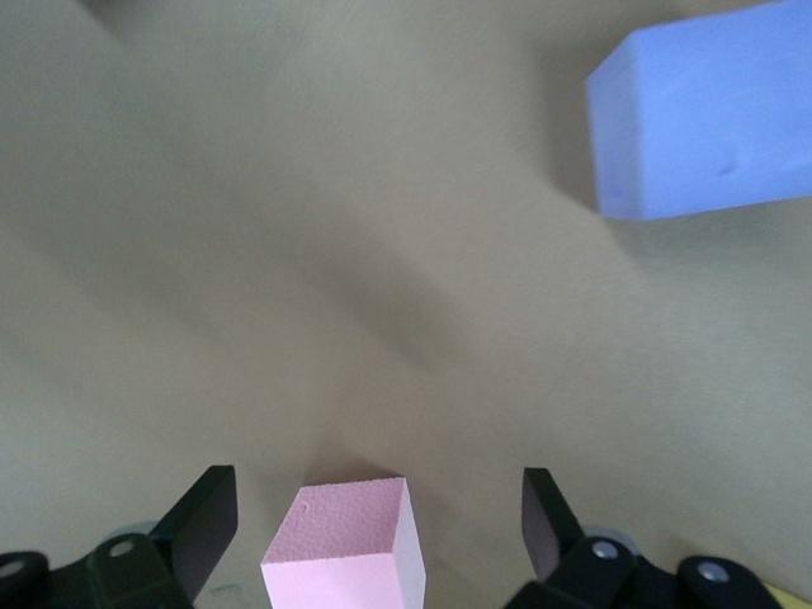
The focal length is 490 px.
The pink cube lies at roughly 8.4in from the camera.
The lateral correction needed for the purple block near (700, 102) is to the right.
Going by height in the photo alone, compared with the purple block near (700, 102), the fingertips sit lower.
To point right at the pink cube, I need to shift 0.7in to the left and 1.8in down.
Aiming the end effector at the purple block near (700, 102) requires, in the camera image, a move up.
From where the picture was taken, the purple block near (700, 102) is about 6.0in away.
